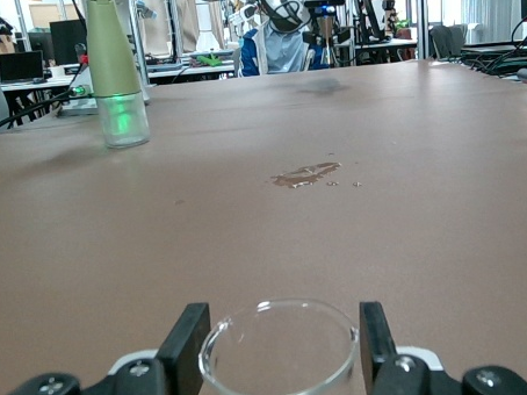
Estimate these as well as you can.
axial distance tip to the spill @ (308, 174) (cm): 34.4
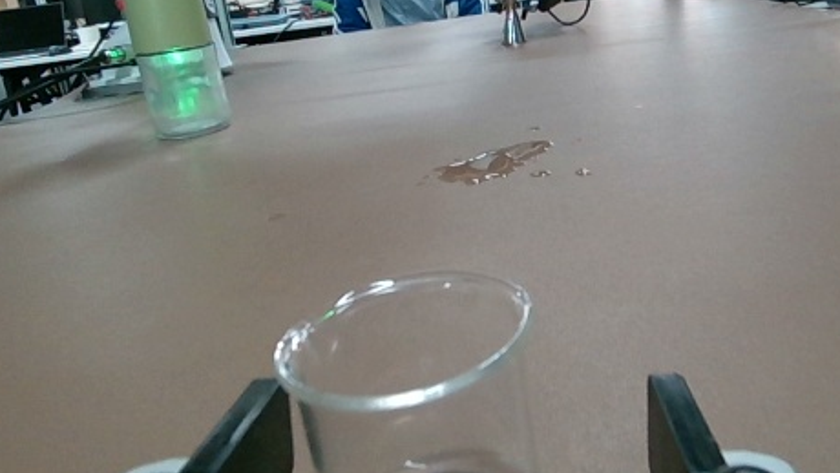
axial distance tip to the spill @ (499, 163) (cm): 30.1
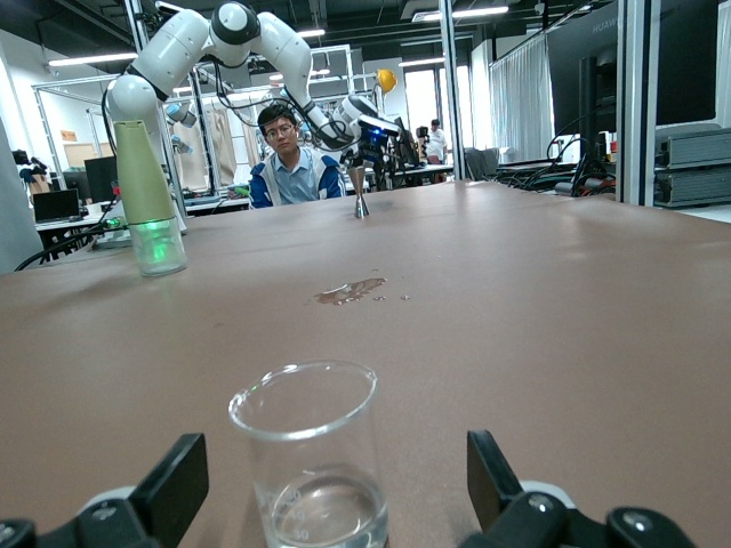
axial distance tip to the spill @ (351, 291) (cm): 31.6
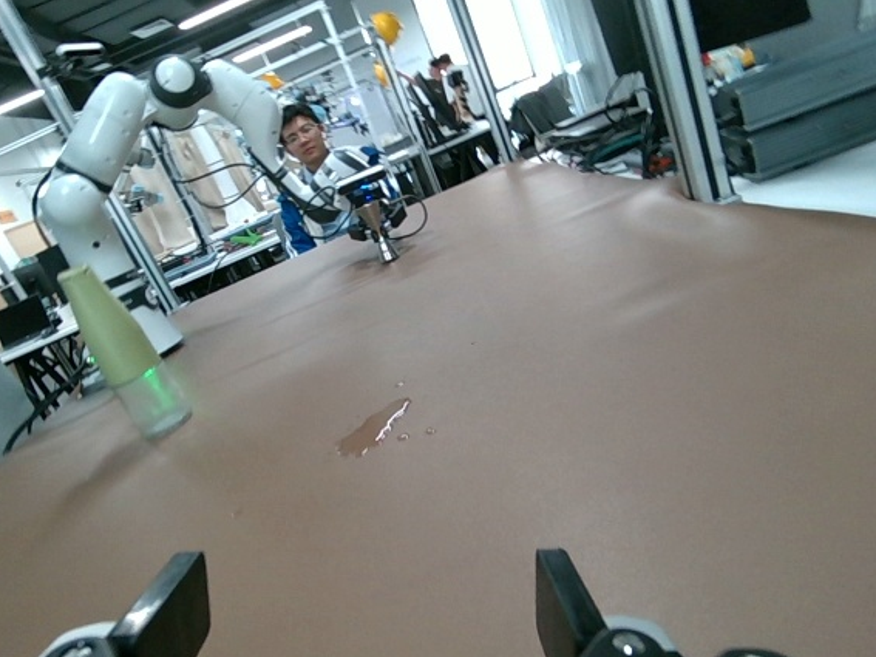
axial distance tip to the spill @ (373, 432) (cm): 38.4
